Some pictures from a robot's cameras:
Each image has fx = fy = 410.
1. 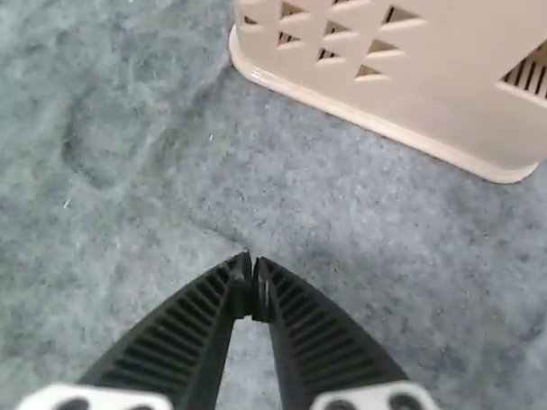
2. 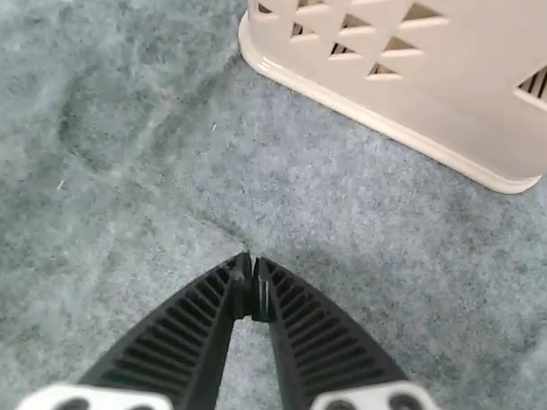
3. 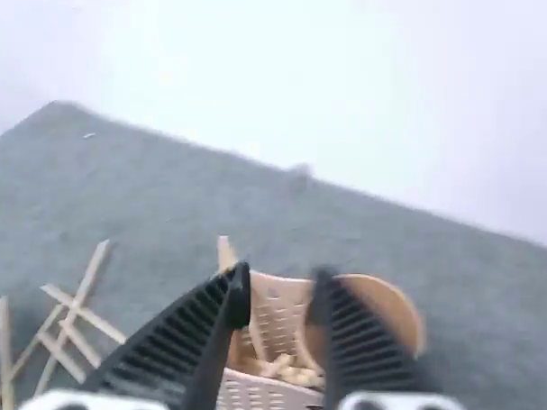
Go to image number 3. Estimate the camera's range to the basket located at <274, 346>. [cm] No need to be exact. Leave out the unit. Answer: 36
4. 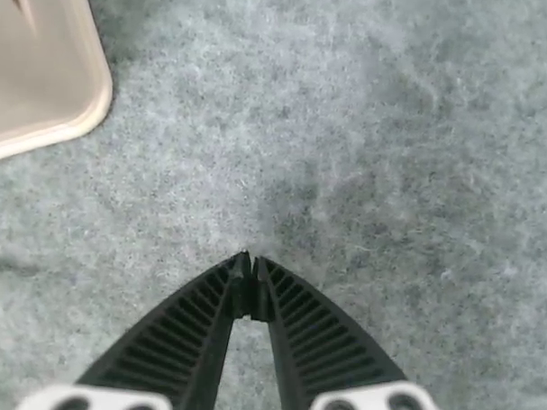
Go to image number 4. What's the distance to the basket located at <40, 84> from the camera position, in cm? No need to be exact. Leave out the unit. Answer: 12
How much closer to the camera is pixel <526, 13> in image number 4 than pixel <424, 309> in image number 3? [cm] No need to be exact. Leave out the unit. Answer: 29
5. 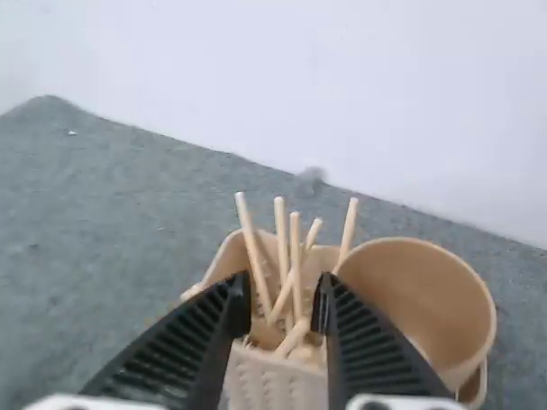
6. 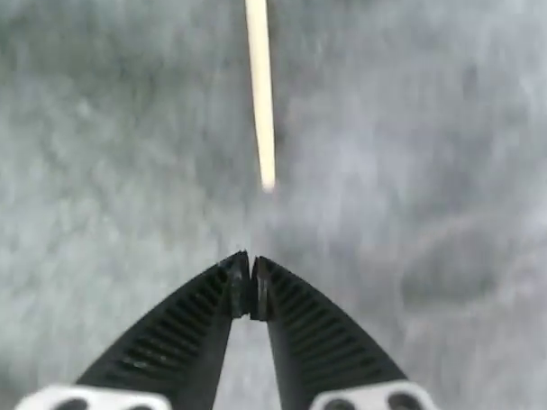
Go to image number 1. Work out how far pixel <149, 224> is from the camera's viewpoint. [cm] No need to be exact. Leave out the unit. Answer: 16
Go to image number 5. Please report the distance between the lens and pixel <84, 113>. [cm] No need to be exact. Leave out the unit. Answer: 62
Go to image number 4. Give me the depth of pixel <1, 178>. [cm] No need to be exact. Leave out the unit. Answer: 15
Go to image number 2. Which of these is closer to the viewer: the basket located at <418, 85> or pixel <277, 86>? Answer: basket located at <418, 85>
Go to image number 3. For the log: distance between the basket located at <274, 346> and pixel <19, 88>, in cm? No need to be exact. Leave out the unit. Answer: 71
